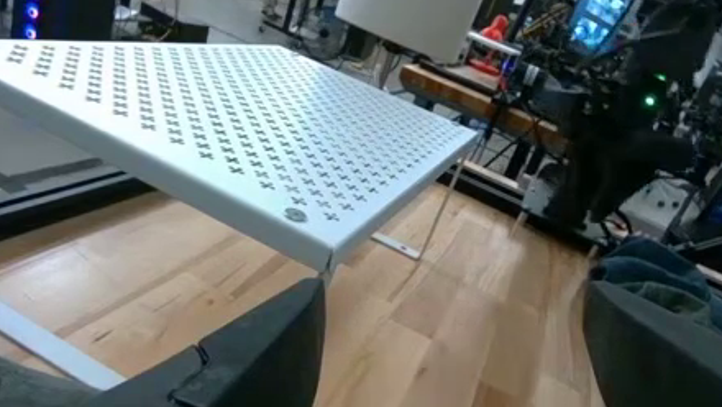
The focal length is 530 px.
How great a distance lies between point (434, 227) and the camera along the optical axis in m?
0.62

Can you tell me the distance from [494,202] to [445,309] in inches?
13.67

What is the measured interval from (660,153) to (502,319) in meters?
0.22

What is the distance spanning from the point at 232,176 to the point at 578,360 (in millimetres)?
370

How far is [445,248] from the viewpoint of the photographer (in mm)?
593

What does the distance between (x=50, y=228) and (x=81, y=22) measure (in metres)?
3.31

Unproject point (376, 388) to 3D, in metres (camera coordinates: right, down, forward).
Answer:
(0.011, 0.125, 0.355)

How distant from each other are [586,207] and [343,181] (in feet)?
1.84

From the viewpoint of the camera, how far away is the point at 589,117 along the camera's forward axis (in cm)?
57.5

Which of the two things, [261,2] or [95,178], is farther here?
[261,2]

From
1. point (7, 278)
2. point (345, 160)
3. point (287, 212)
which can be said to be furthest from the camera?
point (7, 278)

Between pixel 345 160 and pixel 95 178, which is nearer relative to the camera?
pixel 345 160

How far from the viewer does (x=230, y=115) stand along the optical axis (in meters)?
0.31

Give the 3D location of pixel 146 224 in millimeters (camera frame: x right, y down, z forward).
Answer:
(-174, 17, 450)

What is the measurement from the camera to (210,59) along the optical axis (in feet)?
1.35

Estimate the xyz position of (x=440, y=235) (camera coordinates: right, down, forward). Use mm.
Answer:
(94, 38, 619)

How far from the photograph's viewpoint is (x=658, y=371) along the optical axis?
0.247 feet

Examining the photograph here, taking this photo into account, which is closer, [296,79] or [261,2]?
[296,79]

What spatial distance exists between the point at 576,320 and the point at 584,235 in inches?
8.95

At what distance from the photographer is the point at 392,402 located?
1.142 ft

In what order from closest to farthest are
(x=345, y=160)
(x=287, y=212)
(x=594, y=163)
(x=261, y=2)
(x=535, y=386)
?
(x=287, y=212), (x=345, y=160), (x=535, y=386), (x=594, y=163), (x=261, y=2)

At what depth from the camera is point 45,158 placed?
7.972ft

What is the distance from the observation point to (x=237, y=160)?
25.6cm
